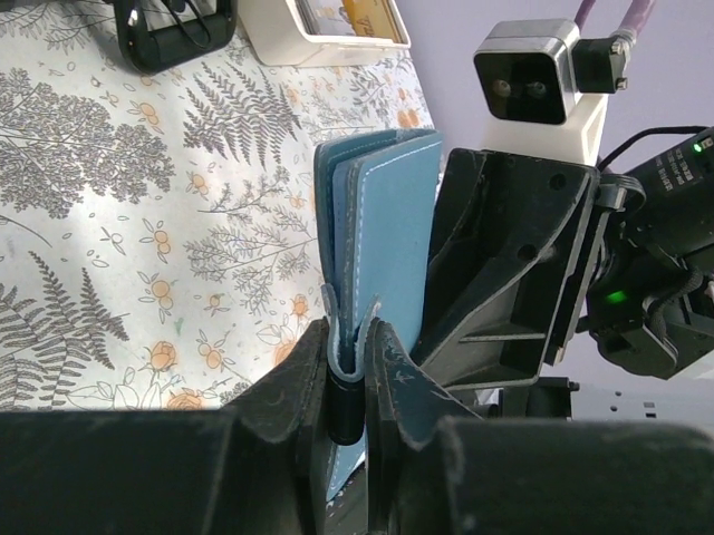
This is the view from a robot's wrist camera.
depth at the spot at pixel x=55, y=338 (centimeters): 26
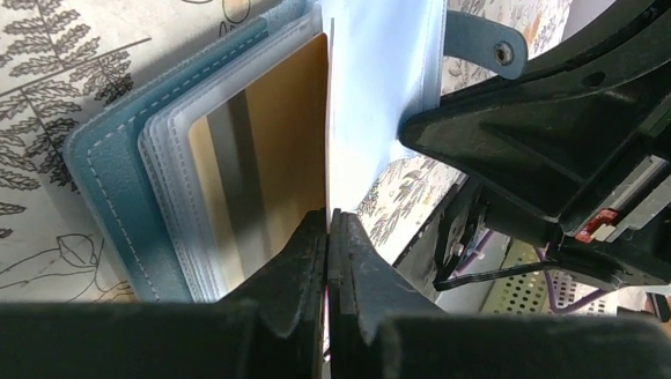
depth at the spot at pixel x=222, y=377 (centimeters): 3
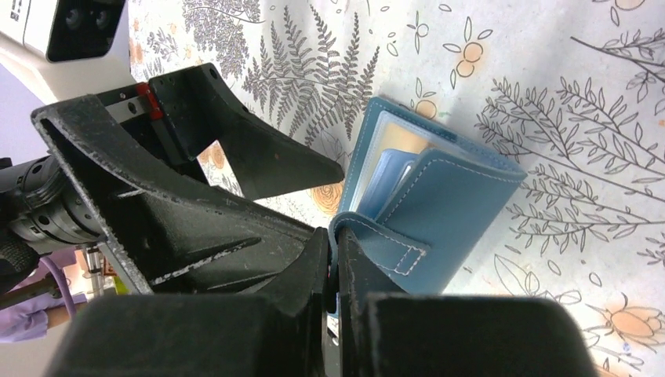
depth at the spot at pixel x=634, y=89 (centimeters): 13
